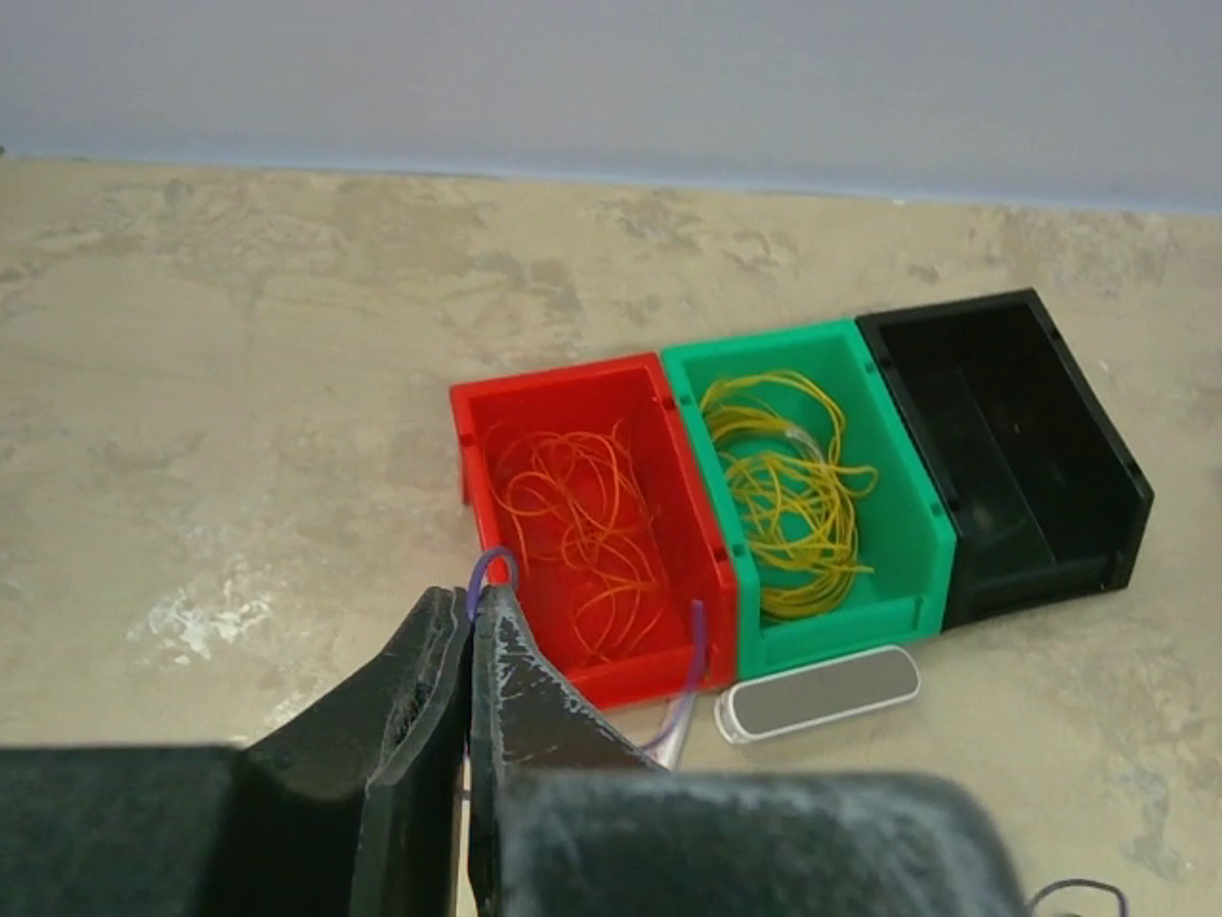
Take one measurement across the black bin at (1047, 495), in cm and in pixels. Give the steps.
Physical span ≈ 18.0 cm
Edges: (975, 299), (1059, 599)
Span in pixels = √((1059 − 975)² + (599 − 299)²) = 312 px
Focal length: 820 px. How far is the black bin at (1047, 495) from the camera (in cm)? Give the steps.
Distance = focal length × physical span ÷ span in pixels = 820 × 18.0 ÷ 312 = 47.3 cm
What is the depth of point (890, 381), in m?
0.461
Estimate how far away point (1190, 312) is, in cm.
59.5
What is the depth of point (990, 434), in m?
0.538
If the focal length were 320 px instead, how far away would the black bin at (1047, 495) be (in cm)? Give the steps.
Distance = focal length × physical span ÷ span in pixels = 320 × 18.0 ÷ 312 = 18.5 cm
